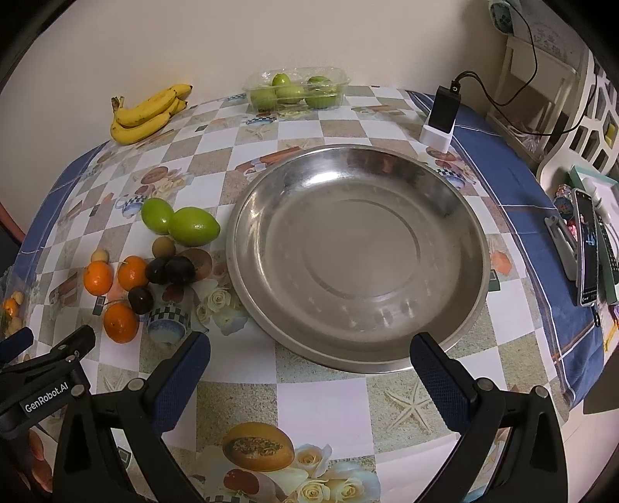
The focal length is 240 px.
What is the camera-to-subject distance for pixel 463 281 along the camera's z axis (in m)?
0.18

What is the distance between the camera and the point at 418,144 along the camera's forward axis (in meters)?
0.30

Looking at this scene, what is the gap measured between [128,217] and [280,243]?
235 millimetres

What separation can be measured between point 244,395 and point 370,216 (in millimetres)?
200

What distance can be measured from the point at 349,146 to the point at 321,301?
17.5 cm

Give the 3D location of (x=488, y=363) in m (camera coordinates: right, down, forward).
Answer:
(0.161, 0.086, 0.153)

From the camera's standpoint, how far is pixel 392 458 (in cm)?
12.1

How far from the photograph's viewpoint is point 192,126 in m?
0.36

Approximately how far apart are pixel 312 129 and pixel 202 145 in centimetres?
17.7

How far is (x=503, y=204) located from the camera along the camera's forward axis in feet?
0.79

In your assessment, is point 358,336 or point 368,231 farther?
point 368,231

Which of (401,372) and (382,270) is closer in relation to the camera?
(401,372)

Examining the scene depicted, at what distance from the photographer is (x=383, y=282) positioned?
19.8 cm

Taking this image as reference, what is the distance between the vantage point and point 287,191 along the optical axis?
0.24 m

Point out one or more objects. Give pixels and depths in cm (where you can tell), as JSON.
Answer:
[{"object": "phone", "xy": [586, 252]}, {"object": "empty steel plate", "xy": [356, 252], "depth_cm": 21.4}, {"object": "charger", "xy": [443, 112], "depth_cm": 25.1}]

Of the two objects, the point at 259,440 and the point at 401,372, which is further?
the point at 401,372

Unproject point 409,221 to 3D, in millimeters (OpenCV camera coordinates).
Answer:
(104, -46, 228)

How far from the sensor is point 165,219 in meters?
0.22
